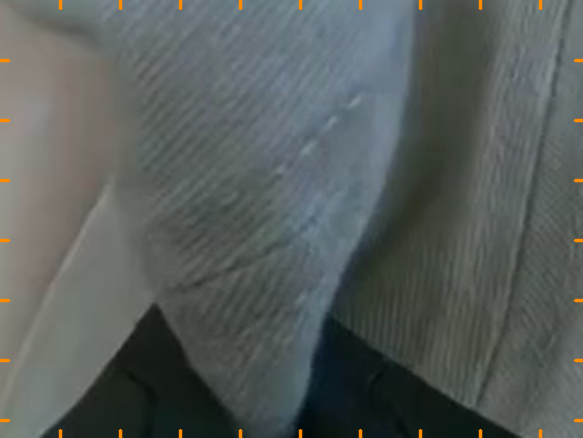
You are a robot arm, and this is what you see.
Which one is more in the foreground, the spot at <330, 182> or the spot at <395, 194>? the spot at <330, 182>
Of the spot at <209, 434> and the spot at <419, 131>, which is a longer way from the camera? the spot at <419, 131>
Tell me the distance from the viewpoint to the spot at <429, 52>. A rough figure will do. approximately 146 mm
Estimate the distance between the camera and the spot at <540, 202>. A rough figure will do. approximately 149 mm
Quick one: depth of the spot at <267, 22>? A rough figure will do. approximately 86 mm
